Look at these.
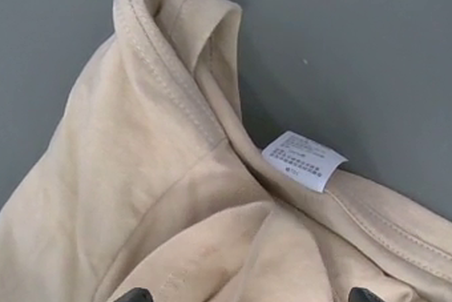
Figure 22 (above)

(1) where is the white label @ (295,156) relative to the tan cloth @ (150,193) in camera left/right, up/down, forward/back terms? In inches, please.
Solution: Right: 2.6 inches, up: 0.6 inches and back: 0.8 inches.
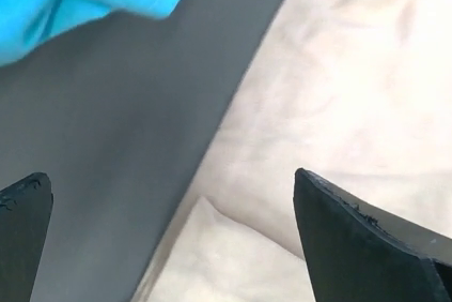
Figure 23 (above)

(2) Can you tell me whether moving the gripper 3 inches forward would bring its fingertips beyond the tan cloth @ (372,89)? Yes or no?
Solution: No.
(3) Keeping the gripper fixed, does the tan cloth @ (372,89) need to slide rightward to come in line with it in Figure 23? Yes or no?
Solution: No.
